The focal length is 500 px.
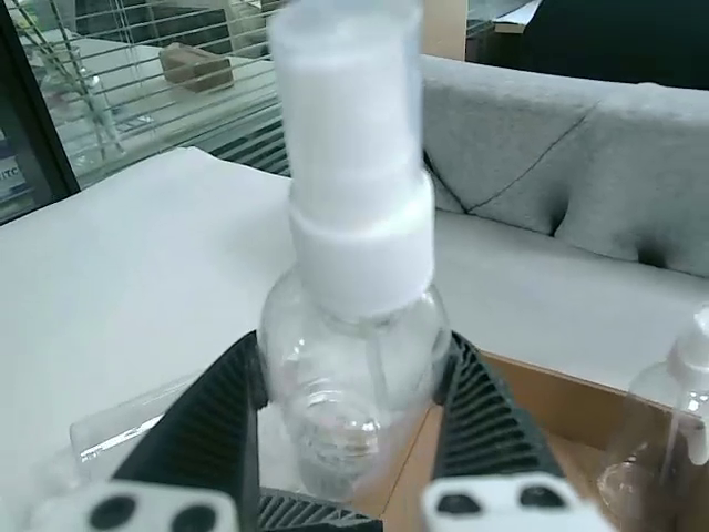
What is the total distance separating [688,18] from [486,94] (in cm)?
31.4

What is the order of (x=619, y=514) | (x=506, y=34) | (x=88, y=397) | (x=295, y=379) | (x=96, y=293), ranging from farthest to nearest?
1. (x=506, y=34)
2. (x=96, y=293)
3. (x=88, y=397)
4. (x=619, y=514)
5. (x=295, y=379)

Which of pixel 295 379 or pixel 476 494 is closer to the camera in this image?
pixel 476 494

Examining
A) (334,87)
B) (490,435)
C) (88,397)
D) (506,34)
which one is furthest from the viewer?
(506,34)

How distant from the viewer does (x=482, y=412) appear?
0.099 metres

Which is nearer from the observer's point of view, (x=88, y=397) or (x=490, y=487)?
(x=490, y=487)

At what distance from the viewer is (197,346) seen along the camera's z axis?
0.399m

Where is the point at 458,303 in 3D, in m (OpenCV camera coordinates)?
(0.080, 0.031, 0.423)

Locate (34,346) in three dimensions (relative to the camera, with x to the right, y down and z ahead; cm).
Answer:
(-26.8, 6.5, 40.7)

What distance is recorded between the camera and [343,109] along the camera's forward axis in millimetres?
75

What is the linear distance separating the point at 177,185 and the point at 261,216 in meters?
0.145

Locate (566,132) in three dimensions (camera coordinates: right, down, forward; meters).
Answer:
(0.140, -0.092, 0.346)

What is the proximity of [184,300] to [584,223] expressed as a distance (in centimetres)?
35.8

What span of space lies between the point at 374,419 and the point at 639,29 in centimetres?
58.3

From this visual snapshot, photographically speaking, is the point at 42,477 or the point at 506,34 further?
the point at 506,34

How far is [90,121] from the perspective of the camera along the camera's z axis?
0.706m

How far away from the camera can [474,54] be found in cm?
147.3

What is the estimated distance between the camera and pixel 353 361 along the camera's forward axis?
0.114 meters

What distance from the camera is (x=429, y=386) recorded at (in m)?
0.120

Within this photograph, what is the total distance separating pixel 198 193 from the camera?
1.978 feet

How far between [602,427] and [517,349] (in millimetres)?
88

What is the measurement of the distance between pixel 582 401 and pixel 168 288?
0.353 metres

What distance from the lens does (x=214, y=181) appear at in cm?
62.5
